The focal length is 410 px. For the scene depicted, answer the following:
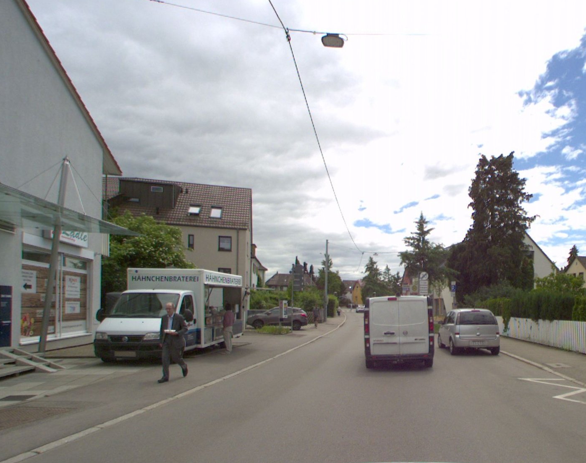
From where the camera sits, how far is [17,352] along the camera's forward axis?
11.1m

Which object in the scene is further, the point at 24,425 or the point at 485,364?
the point at 485,364

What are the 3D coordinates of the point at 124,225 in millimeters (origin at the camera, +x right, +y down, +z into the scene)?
(-9407, -79, 27797)

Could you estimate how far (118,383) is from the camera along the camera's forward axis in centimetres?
914

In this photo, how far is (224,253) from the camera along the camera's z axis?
3829 cm

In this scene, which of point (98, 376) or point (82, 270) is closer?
point (98, 376)

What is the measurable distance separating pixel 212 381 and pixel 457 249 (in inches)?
1129

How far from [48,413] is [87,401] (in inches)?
30.8

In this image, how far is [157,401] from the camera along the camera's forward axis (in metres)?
7.56

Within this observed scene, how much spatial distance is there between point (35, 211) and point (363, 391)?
1183cm

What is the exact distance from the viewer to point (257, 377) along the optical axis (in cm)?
988

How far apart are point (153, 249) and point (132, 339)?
1678 centimetres

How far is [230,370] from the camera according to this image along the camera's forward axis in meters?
11.0

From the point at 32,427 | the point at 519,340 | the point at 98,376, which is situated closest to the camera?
the point at 32,427

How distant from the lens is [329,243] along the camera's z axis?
144 ft

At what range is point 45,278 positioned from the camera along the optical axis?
49.1 ft

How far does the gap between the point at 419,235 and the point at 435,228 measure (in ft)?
4.88

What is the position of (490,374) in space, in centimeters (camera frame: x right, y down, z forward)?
(459, 321, 839)

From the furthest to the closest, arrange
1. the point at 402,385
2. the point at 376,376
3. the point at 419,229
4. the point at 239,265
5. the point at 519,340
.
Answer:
1. the point at 239,265
2. the point at 419,229
3. the point at 519,340
4. the point at 376,376
5. the point at 402,385

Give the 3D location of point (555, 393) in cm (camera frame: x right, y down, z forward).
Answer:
(472, 282, 617)

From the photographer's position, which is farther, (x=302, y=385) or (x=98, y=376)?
(x=98, y=376)

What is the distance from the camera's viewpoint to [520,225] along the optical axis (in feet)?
99.4

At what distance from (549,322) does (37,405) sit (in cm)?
1521
